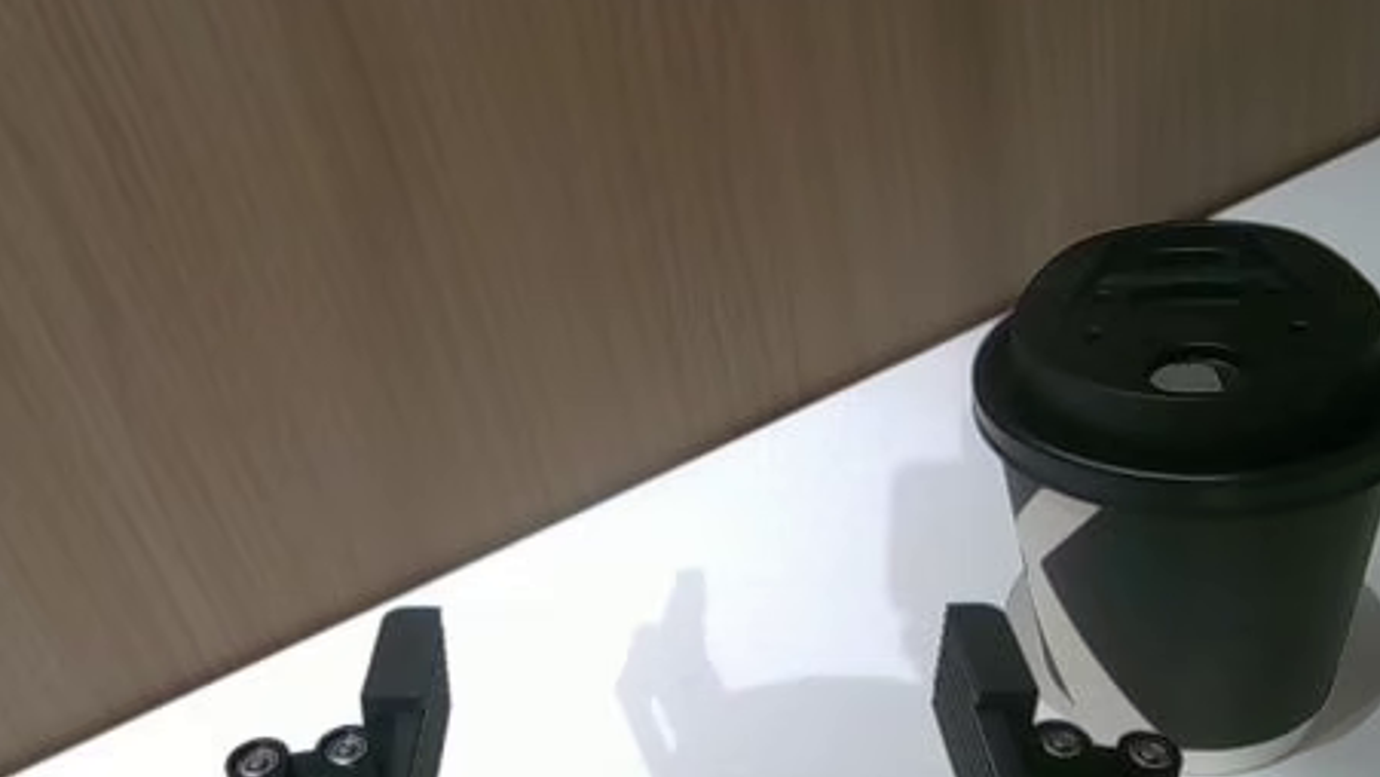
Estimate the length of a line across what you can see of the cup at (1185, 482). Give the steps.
Real size ≈ 8.4 cm
Edge pixels: (973, 415), (1376, 543)
Size in pixels = √((1376 - 973)² + (543 - 415)²) = 423 px
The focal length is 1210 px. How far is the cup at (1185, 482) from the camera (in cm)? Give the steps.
Distance from the camera = focal length · real size / size in pixels = 1210 · 8.4 / 423 = 24.0 cm
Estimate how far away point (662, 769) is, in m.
0.32
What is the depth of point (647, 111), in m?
0.39
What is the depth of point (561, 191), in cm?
38.4
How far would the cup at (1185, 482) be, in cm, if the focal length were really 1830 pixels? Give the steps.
Distance from the camera = focal length · real size / size in pixels = 1830 · 8.4 / 423 = 36.3 cm
